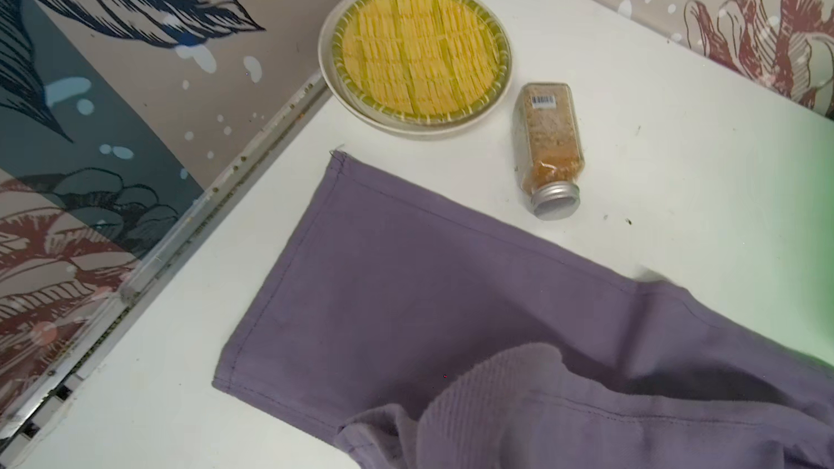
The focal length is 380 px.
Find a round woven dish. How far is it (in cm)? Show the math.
Location: (415, 51)
Edge pixels: (319, 57), (510, 57)
Apparent size = 510 - 319 = 191 px
True size ~ 19.3 cm
Depth = focal length * true size / apparent size = 380 * 19.3 / 191 = 38.4 cm
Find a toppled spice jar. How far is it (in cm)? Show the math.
Location: (549, 162)
Edge pixels: (543, 82), (554, 219)
Apparent size = sqrt((554 - 543)**2 + (219 - 82)**2) = 137 px
True size ~ 12.0 cm
Depth = focal length * true size / apparent size = 380 * 12.0 / 137 = 33.3 cm
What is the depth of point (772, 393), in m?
0.314
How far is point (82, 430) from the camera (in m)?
0.272
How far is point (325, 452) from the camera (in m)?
0.281
